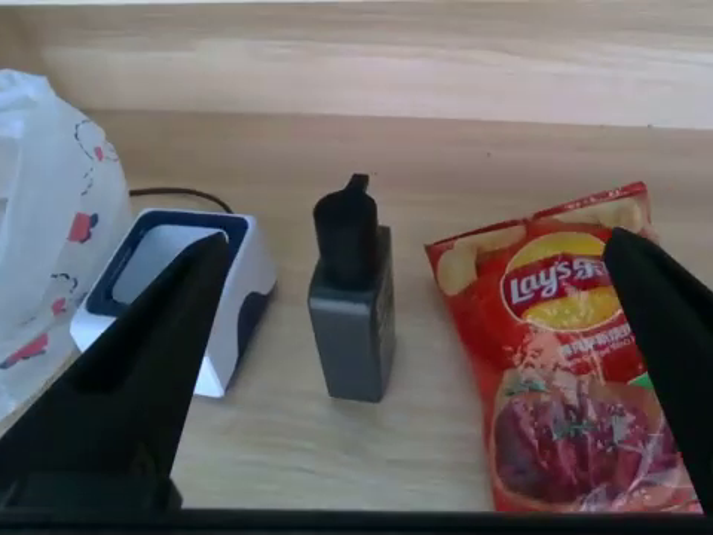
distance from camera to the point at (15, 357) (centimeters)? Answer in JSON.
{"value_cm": 31.0}
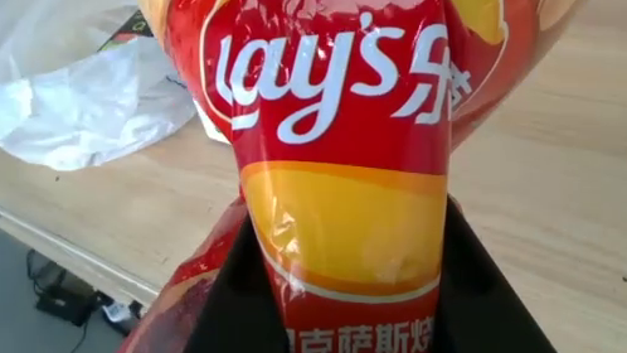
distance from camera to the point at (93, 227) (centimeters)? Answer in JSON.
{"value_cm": 33.0}
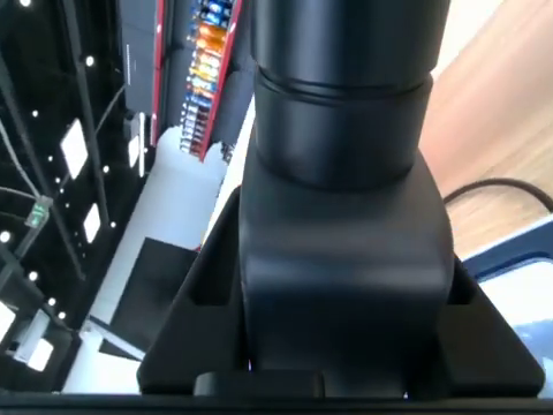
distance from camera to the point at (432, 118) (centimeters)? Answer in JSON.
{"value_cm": 39.5}
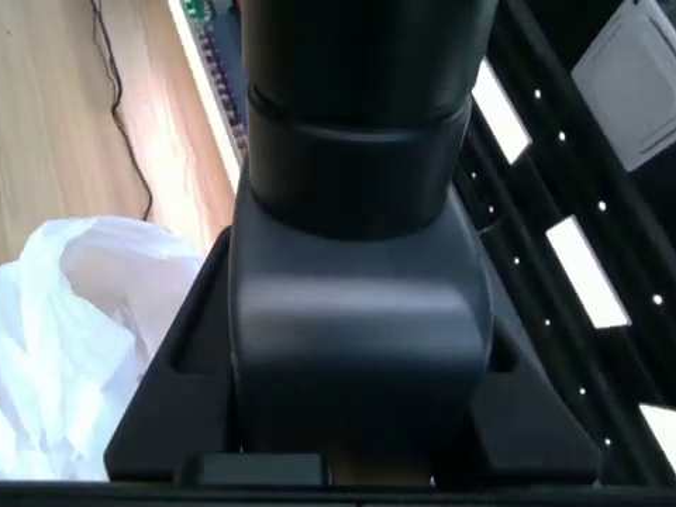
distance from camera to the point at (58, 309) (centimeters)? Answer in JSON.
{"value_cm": 24.1}
